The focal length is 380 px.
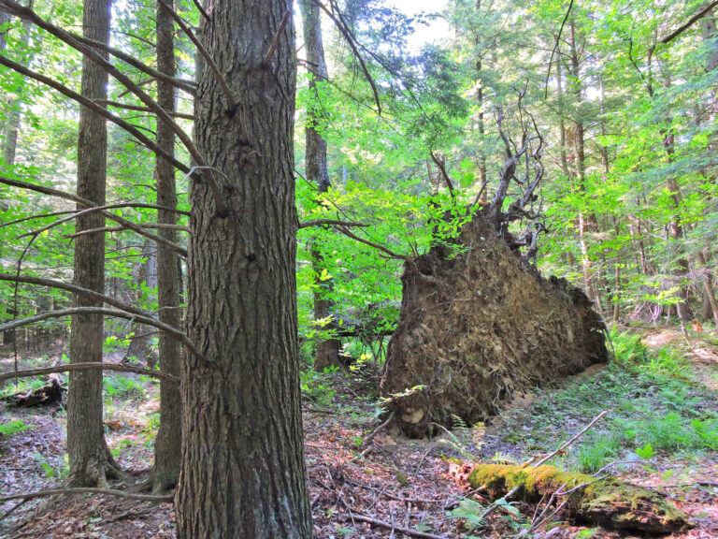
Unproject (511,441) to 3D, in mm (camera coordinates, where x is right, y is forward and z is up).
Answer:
(2189, 5453, -2457)

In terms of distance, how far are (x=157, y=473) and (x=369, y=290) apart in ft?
13.1

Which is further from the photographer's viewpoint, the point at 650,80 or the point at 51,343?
the point at 51,343

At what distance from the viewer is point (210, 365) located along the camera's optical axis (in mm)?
1881

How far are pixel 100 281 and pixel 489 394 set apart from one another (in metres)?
6.09

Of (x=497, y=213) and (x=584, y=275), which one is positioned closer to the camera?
(x=497, y=213)

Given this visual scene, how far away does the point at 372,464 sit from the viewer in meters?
4.48

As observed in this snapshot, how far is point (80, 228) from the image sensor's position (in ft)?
12.6

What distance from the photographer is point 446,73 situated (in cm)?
638

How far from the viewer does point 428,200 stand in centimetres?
589

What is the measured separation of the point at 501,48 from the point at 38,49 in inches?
620

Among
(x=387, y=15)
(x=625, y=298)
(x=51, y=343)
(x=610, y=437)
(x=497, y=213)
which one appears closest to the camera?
(x=610, y=437)

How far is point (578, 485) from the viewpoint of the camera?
3.05 metres

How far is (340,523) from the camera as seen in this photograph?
121 inches

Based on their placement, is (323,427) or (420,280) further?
(420,280)

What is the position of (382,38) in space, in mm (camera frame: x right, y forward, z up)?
(390, 6223, 3766)

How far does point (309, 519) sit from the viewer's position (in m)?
2.07

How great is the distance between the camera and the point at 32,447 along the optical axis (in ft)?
17.7

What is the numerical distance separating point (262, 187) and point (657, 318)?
642 inches

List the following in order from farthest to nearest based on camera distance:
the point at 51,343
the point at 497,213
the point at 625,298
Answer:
the point at 51,343
the point at 625,298
the point at 497,213

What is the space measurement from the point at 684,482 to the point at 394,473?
2.69 meters

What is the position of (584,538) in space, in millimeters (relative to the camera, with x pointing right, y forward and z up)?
(1503, 2535, -1789)

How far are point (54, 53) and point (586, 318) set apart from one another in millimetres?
13378
